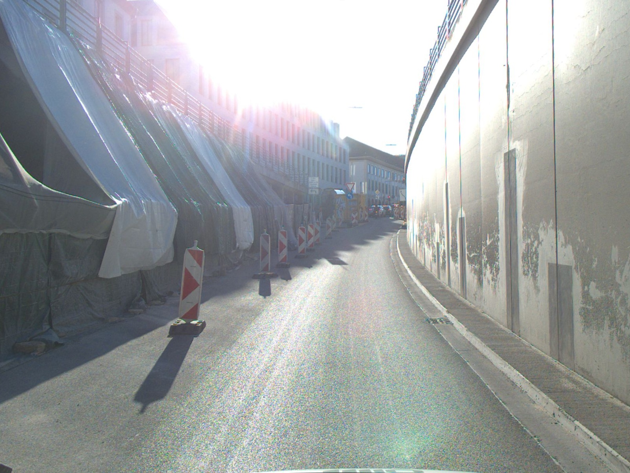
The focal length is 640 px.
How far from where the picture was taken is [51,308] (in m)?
8.77

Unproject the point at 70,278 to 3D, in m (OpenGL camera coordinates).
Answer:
(-3.52, -0.57, -9.33)

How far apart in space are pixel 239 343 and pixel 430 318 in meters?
3.79

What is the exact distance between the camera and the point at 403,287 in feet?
52.4

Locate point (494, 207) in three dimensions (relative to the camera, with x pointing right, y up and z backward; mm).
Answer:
(2855, 435, -9993)

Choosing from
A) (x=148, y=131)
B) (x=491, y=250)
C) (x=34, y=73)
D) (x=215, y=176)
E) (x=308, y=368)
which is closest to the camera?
(x=308, y=368)

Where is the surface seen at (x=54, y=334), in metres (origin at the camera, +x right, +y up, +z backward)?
(-3.45, -1.23, -8.56)

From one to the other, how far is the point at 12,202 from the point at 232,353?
3.09m

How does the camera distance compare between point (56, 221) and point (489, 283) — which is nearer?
point (56, 221)

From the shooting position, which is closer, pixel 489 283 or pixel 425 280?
pixel 489 283

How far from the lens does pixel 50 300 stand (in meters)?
8.79

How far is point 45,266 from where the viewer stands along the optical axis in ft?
28.4

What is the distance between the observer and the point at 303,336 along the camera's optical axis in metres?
9.16

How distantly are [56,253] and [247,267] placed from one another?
42.3 feet

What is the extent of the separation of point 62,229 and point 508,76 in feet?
21.7

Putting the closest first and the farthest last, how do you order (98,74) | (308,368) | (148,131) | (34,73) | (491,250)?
(308,368) < (491,250) < (34,73) < (98,74) < (148,131)

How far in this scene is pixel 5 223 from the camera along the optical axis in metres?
7.48

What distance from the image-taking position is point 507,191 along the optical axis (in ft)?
30.1

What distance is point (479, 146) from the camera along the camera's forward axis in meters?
11.2

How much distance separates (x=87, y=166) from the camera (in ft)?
34.7

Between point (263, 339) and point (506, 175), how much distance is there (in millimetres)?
4210

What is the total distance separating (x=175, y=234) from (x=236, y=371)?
7.24 metres

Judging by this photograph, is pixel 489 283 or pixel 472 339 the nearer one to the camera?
pixel 472 339
